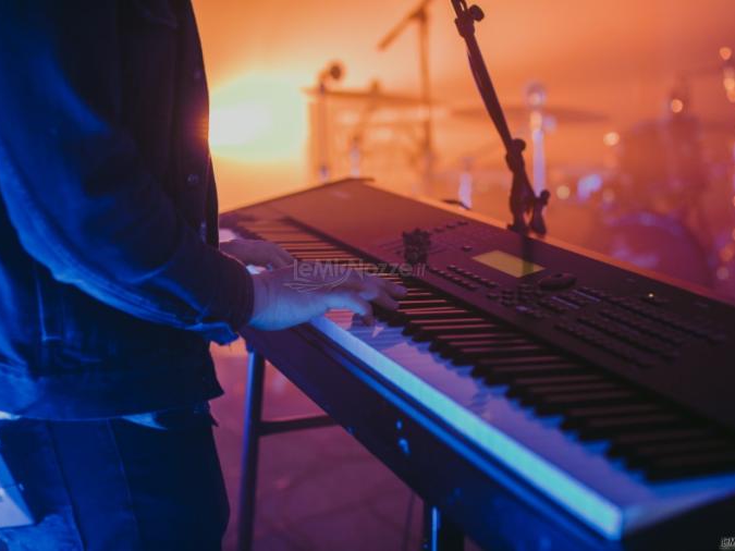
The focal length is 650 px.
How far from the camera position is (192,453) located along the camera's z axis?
3.31 feet

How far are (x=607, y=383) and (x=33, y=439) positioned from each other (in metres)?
0.77

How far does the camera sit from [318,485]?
8.97ft

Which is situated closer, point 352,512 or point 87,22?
point 87,22

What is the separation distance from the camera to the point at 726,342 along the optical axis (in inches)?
33.8

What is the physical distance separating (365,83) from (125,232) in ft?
16.7

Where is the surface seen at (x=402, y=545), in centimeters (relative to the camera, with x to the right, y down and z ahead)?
(12, 95, 229)

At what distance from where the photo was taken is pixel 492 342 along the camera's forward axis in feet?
3.12

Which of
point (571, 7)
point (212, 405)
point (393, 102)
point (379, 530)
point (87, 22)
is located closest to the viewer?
point (87, 22)

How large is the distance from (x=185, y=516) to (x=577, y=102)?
5404 mm

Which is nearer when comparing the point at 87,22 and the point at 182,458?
the point at 87,22

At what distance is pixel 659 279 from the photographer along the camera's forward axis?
3.52 feet

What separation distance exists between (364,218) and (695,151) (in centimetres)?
367

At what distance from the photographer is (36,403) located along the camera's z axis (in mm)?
862

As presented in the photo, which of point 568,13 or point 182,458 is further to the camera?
point 568,13

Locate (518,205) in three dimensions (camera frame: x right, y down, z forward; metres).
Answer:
(0.33, -0.15, 1.43)

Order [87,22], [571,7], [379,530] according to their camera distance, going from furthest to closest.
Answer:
[571,7] > [379,530] > [87,22]

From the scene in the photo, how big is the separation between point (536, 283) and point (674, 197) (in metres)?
4.01

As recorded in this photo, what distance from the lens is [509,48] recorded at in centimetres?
529

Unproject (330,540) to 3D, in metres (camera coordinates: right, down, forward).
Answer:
(-0.13, 0.96, 2.36)

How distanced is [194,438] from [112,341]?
215mm

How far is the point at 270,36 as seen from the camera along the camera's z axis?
530cm

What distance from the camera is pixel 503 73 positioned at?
18.0ft
